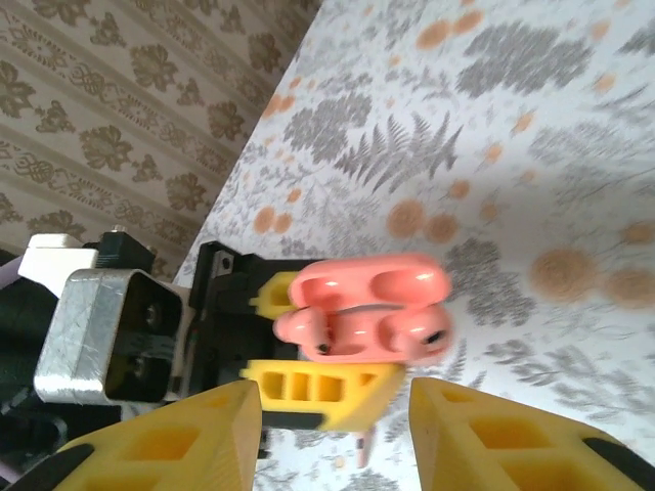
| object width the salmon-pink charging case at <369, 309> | 54 millimeters |
